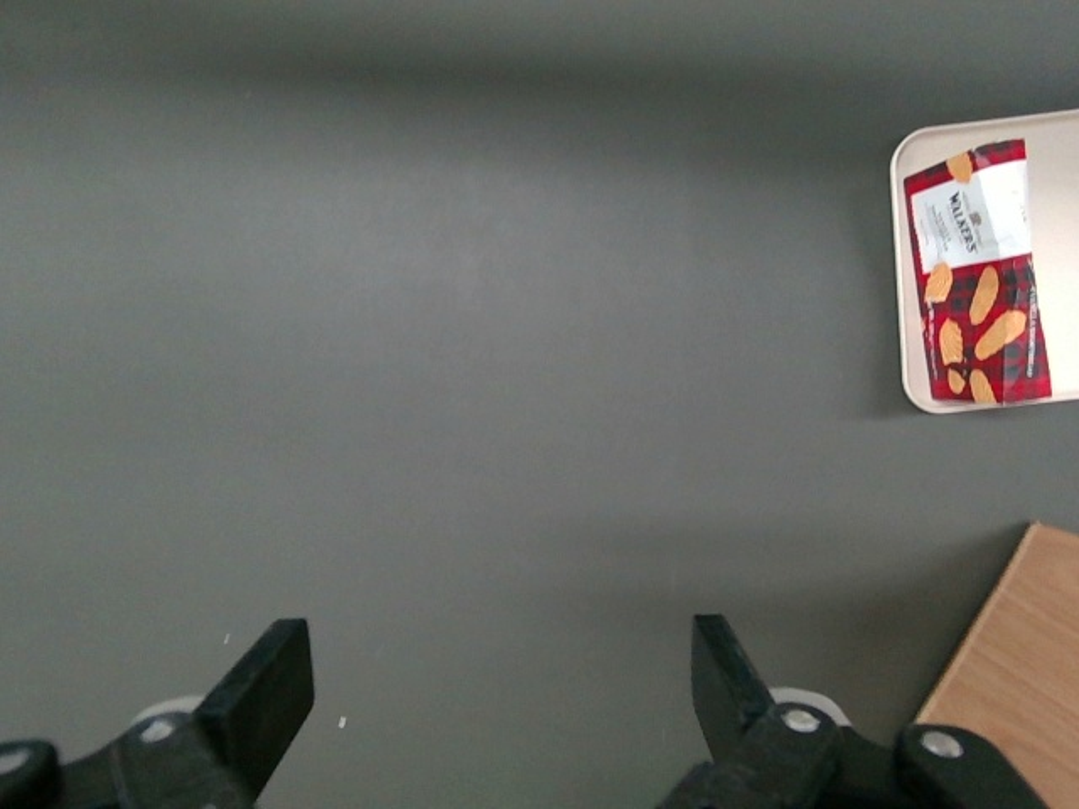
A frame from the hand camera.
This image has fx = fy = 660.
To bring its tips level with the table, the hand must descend 19.2 inches.
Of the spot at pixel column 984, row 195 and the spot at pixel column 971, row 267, the spot at pixel column 984, row 195 is higher.
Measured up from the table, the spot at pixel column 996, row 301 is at 3.3 inches.
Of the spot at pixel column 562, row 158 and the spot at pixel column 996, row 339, the spot at pixel column 562, row 158 is lower.
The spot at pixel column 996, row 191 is 4.0 inches above the table.
